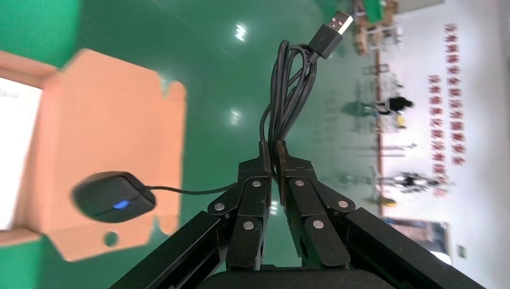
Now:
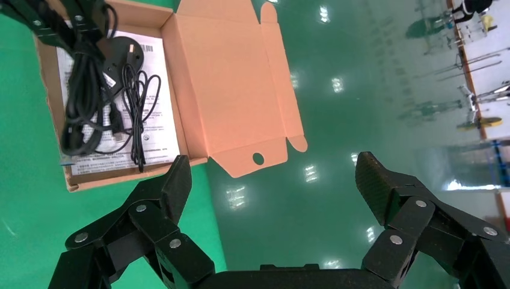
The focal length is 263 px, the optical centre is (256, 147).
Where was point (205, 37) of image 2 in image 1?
[90, 103]
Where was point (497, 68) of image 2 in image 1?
[400, 160]
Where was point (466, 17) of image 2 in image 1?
[387, 112]
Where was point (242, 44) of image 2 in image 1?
[135, 115]
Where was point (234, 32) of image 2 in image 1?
[130, 102]
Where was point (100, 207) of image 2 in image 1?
out of view
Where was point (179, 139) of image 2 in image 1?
[22, 201]
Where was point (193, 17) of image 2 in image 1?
[83, 80]
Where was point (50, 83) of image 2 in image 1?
out of view
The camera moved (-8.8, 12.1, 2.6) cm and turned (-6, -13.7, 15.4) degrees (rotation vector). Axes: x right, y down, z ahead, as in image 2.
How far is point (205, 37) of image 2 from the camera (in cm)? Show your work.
In image 1: (90, 103)
Lens distortion: small
With the camera's turn undone = (90, 103) rotated by (6, 13.7, -15.4) degrees = (157, 115)
Disparity in y = 115 - 37 = 78 px
Pixels from centre = 115 - 147 = -32 px
Depth = (focal length * move down - pixels from centre * move ahead) / disparity = (263 * 12.1 - (-32) * 2.6) / 78 = (3182.3 - (-83.2)) / 78 = 3265.5 / 78 = 41.9 cm
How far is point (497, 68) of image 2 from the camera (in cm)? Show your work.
In image 1: (400, 160)
Lens distortion: small
With the camera's turn undone = (400, 160) rotated by (6, 13.7, -15.4) degrees = (491, 77)
Disparity in y = 77 - 68 = 9 px, too small to triangulate
Depth by eye ≈ 399.8 cm
